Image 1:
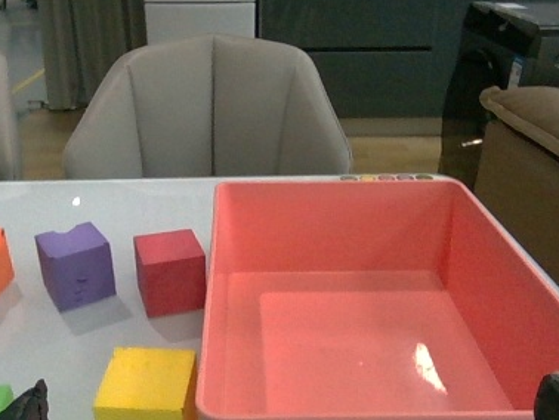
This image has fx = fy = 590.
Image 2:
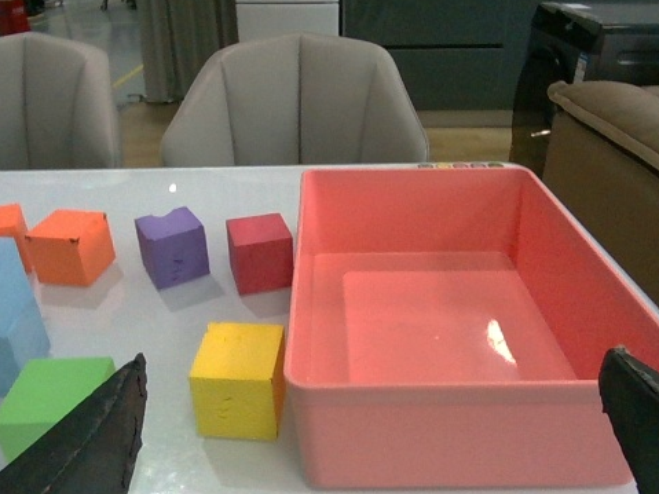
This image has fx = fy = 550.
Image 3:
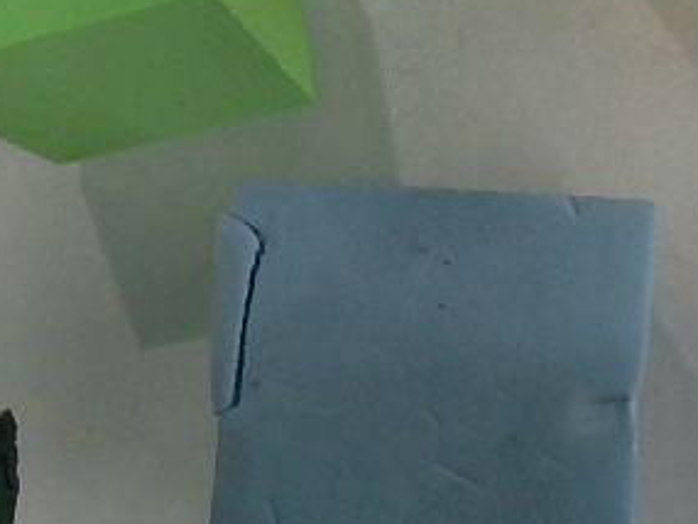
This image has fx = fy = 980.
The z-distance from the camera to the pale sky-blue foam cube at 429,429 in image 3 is 12.6cm.
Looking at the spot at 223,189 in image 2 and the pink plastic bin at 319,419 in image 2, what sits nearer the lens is the pink plastic bin at 319,419 in image 2.
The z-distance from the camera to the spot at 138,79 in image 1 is 102.4cm.
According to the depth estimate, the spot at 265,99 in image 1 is 104.8cm from the camera.
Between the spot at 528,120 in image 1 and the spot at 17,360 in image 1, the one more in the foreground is the spot at 17,360 in image 1.
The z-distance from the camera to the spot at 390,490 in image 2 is 37.5cm.
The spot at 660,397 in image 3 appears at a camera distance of 18.9cm.
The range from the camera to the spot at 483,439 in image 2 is 34.2cm.
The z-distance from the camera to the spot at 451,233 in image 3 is 13.0cm.
